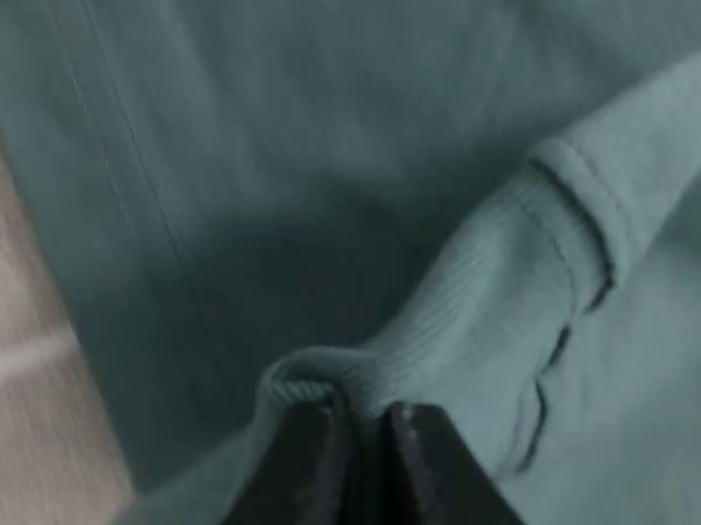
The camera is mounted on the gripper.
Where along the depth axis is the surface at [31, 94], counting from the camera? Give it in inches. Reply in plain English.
The estimated depth of the surface at [31, 94] from the camera is 6.7 in.
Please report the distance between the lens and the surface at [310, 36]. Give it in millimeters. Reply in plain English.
The depth of the surface at [310, 36] is 170 mm.
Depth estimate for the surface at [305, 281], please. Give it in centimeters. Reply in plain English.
The camera sees the surface at [305, 281] at a depth of 17.3 cm.
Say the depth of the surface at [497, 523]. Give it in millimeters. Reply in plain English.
Seen from the camera, the surface at [497, 523] lies at a depth of 90 mm.
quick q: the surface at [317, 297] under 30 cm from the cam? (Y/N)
Y
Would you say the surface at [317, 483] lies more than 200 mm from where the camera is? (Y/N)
N
